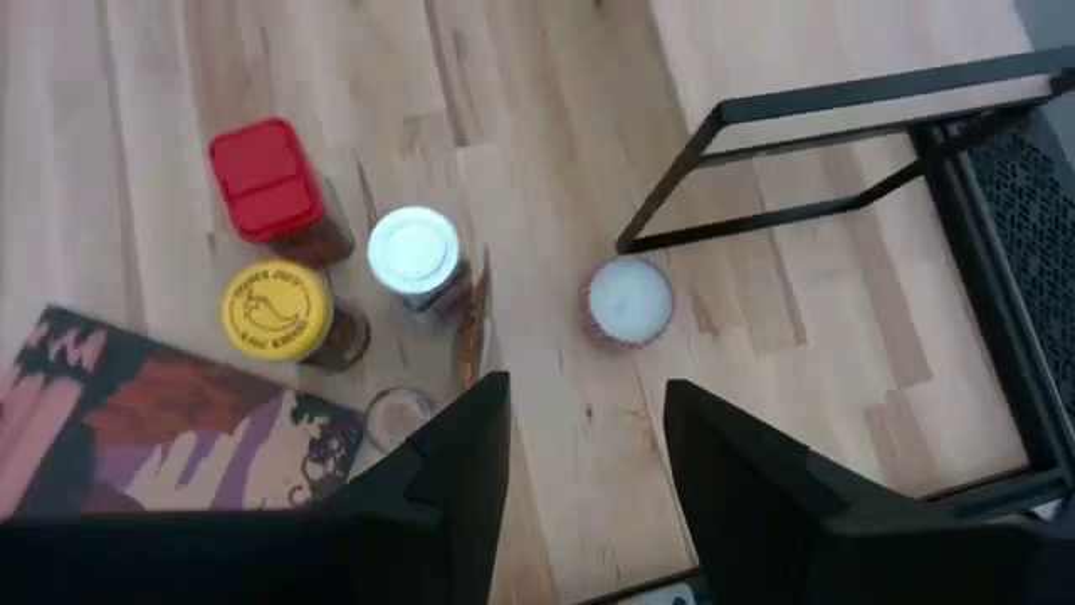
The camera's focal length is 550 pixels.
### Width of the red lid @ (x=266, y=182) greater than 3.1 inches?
no

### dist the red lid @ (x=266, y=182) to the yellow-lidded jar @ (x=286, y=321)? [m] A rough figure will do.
0.09 meters

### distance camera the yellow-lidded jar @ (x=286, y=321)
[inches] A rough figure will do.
10 inches

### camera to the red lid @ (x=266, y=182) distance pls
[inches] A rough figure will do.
12 inches

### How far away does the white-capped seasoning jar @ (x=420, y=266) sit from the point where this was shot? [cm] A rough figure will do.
27 centimeters

